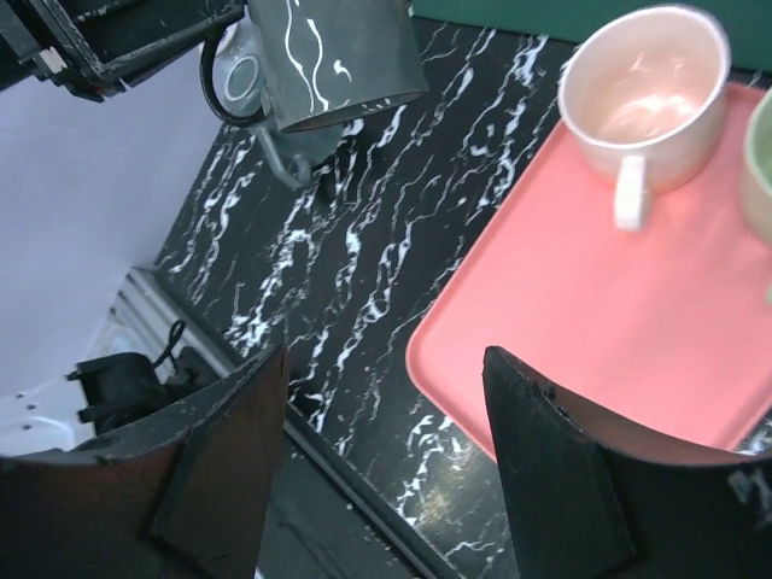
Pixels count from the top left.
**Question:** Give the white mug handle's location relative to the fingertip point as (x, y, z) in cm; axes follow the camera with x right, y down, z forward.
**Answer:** (13.9, -7.4, 11.9)

